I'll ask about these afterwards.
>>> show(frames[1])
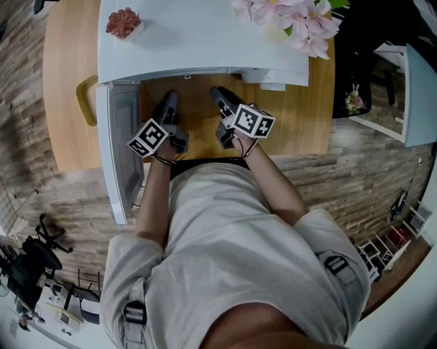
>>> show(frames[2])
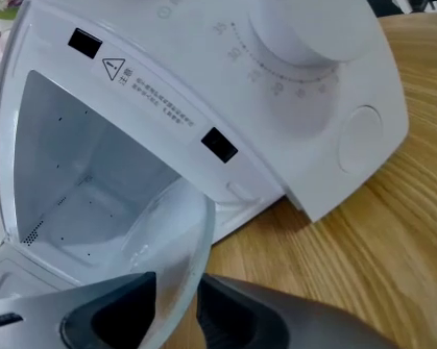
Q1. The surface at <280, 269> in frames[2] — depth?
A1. ~0.101 m

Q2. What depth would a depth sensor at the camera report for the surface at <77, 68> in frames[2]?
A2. ~0.060 m

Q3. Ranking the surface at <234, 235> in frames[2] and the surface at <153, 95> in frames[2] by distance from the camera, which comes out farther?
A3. the surface at <234, 235> in frames[2]

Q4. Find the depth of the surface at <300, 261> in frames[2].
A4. ~0.096 m

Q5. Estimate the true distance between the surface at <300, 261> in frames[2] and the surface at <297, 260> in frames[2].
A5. ~0.002 m

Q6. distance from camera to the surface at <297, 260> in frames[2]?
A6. ~0.098 m

